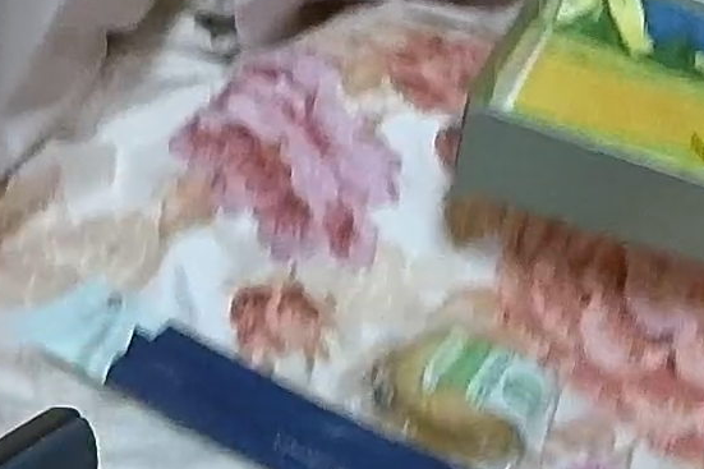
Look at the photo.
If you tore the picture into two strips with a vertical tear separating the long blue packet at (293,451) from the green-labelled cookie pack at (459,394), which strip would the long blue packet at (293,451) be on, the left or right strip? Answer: left
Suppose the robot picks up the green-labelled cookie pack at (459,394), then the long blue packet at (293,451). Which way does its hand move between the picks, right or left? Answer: left
